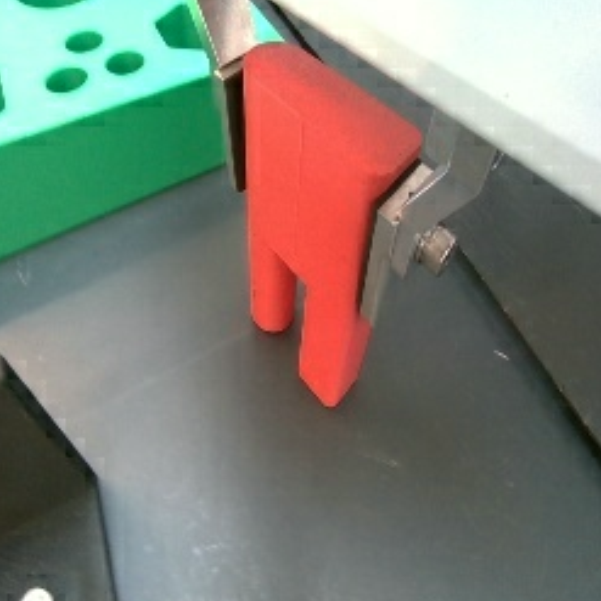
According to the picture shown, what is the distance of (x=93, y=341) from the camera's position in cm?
18.6

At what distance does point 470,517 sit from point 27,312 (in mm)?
224

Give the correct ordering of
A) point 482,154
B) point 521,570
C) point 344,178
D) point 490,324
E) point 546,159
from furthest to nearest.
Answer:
point 490,324 → point 521,570 → point 344,178 → point 482,154 → point 546,159

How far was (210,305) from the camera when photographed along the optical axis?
202 millimetres

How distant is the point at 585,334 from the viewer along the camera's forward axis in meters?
0.18

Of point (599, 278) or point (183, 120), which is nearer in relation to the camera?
point (599, 278)

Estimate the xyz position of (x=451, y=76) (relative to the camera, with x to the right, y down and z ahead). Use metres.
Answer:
(0.028, -0.031, 0.070)

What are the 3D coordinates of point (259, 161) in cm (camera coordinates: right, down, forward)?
(-1.5, -3.7, 13.5)

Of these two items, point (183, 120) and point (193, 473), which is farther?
point (183, 120)

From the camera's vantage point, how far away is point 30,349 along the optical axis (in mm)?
181

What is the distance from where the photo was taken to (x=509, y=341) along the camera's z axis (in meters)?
0.21

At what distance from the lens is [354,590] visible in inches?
5.77

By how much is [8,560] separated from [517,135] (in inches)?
7.26

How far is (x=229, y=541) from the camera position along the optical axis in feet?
0.49

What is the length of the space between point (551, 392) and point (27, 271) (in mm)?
281

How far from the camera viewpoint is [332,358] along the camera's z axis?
156 millimetres

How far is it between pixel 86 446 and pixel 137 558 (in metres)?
0.04

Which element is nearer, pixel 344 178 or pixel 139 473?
pixel 344 178

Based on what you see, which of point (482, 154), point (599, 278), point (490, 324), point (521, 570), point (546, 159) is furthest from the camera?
point (490, 324)

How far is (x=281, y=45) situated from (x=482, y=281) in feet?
0.50

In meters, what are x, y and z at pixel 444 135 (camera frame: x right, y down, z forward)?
(0.036, -0.031, 0.095)

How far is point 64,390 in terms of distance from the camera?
0.568ft

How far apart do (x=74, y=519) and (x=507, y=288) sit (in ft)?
0.72
